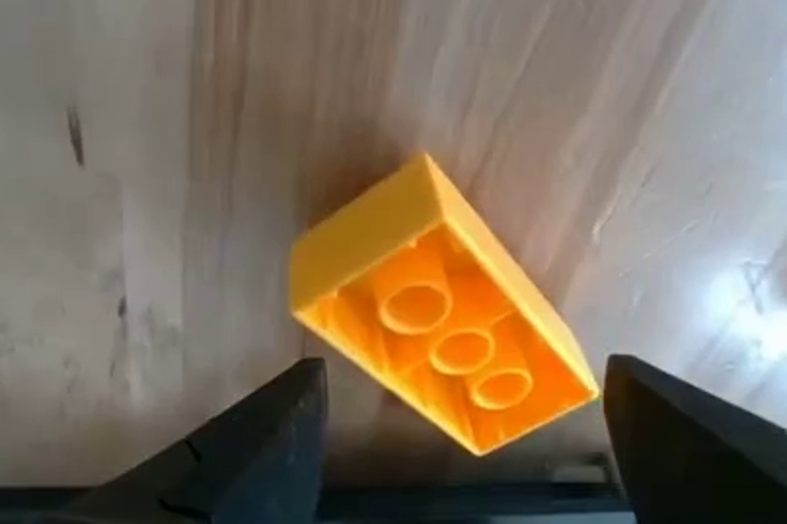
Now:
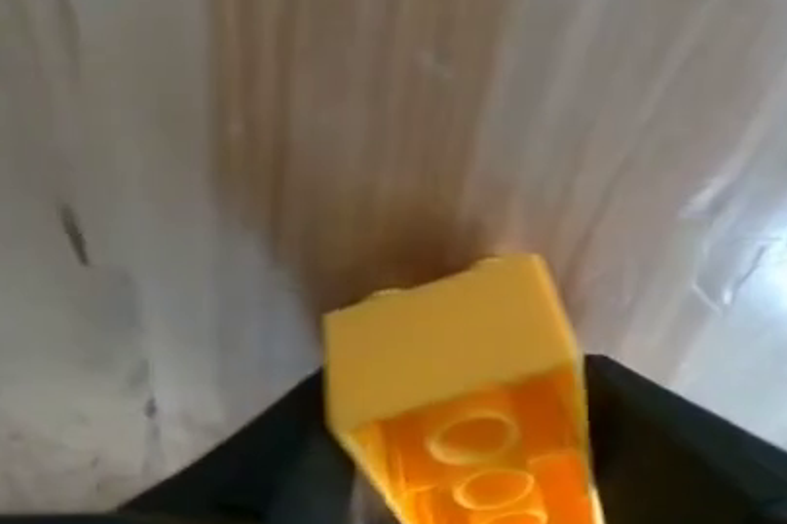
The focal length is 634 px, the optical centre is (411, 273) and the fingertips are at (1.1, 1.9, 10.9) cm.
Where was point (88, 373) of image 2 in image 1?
[72, 269]
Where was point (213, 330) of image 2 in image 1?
[180, 233]
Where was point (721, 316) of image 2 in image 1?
[594, 254]
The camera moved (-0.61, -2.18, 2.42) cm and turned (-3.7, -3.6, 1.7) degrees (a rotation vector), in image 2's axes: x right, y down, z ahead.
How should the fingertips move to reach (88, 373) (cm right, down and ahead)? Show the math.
In image 1: (72, 269)
Lens distortion: small
Without the rotation = (72, 269) rotated by (3.7, 3.6, -1.7) degrees = (120, 238)
Parallax in y = 238 - 373 = -135 px
Pixels from centre = 238 - 273 = -35 px
Depth = (focal length * move down - pixels from centre * move ahead) / parallax = (634 * (-2.18) - (-35) * 2.42) / (-135) = (-1382.12 - (-84.7)) / (-135) = -1297.42 / (-135) = 9.6 cm
Right of the camera = (x - centre x) * depth / focal length = (88 - 411) * 9.6 / 634 = -4.9 cm
Down from the camera = (y - centre y) * depth / focal length = (373 - 273) * 9.6 / 634 = 1.5 cm
Offset = (right, down, depth) - fingertips = (-4.9, 1.5, 9.6) - (1.1, 1.9, 10.9) = (-6.0, -0.4, -1.3) cm
Would closing now pinch that exact spot? no
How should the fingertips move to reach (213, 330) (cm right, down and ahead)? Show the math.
In image 1: (180, 233)
Lens distortion: small
Without the rotation = (180, 233) rotated by (3.7, 3.6, -1.7) degrees = (221, 199)
Parallax in y = 199 - 330 = -131 px
Pixels from centre = 199 - 273 = -74 px
Depth = (focal length * move down - pixels from centre * move ahead) / parallax = (634 * (-2.18) - (-74) * 2.42) / (-131) = (-1382.12 - (-179.08)) / (-131) = -1203.04 / (-131) = 9.2 cm
Right of the camera = (x - centre x) * depth / focal length = (213 - 411) * 9.2 / 634 = -2.9 cm
Down from the camera = (y - centre y) * depth / focal length = (330 - 273) * 9.2 / 634 = 0.8 cm
Offset = (right, down, depth) - fingertips = (-2.9, 0.8, 9.2) - (1.1, 1.9, 10.9) = (-4.0, -1.1, -1.7) cm
Would closing now pinch that exact spot? maybe
